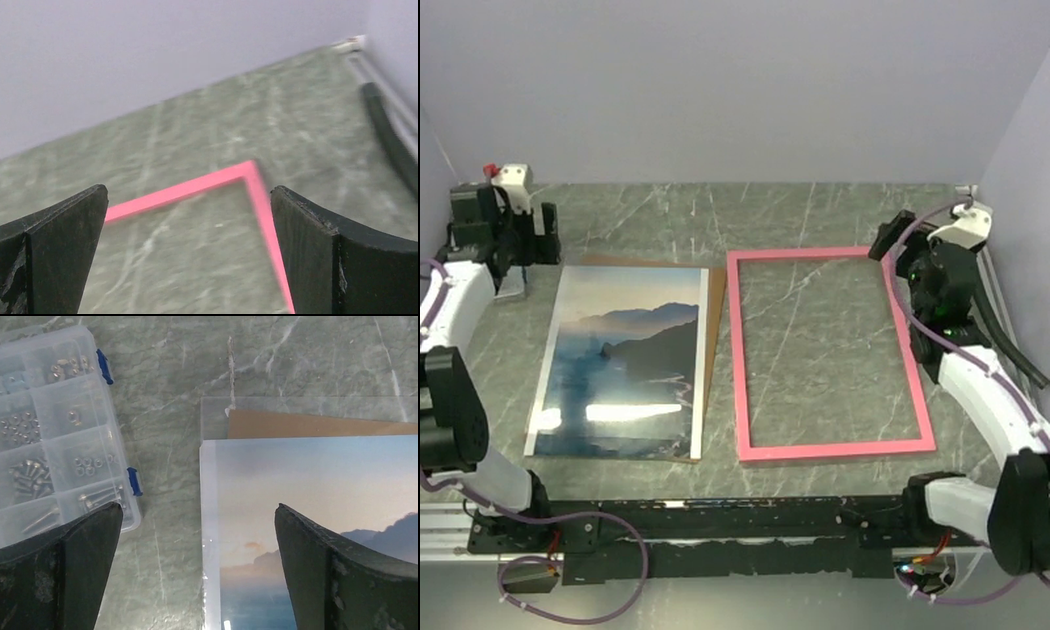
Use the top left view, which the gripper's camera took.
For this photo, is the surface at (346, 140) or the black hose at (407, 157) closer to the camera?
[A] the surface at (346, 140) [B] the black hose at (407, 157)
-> B
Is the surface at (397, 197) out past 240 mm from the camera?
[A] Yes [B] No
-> A
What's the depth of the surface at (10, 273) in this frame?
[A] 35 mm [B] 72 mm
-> B
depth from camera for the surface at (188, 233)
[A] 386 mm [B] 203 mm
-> A
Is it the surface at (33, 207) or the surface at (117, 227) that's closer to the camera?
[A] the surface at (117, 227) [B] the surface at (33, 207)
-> A
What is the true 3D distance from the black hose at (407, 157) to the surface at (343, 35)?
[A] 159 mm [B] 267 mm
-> B
